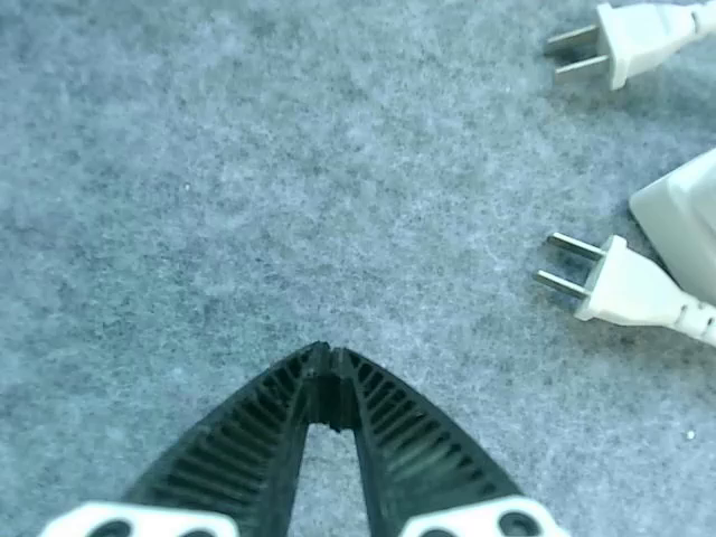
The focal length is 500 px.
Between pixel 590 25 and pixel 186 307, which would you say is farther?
pixel 590 25

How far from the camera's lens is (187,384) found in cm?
15.9

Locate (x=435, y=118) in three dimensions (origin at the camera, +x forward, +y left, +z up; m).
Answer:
(0.175, -0.022, 0.053)

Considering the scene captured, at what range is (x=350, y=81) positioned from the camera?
0.571 ft

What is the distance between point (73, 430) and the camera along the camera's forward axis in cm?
15.3

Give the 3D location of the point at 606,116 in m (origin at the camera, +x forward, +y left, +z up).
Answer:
(0.182, -0.084, 0.055)

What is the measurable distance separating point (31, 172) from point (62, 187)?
0.010 metres

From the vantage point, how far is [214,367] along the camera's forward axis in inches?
6.29

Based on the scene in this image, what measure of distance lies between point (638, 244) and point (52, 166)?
7.76 inches

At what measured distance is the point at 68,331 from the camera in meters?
0.157

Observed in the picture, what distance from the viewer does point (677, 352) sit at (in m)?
0.175

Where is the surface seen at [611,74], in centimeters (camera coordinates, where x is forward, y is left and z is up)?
(17.7, -8.3, 6.8)

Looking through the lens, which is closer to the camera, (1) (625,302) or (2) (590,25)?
(1) (625,302)

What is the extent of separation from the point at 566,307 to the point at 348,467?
91 millimetres

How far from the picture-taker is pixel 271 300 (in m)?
0.164

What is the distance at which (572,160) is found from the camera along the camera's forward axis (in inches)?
7.04

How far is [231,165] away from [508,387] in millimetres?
118

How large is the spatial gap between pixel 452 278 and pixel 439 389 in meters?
0.037

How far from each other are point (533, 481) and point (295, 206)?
0.392 ft

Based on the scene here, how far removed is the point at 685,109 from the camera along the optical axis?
18.6cm
